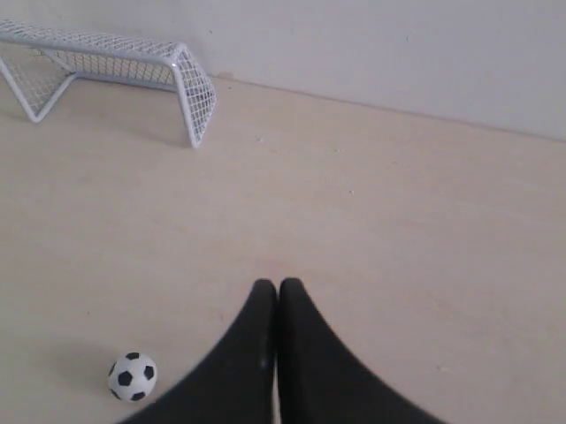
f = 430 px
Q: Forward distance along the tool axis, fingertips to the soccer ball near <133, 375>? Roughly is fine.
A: 6 inches forward.
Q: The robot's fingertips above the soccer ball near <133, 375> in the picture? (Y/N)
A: Y.
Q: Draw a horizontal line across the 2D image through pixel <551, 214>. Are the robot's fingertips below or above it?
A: Below.
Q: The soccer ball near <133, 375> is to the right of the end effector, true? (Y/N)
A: N
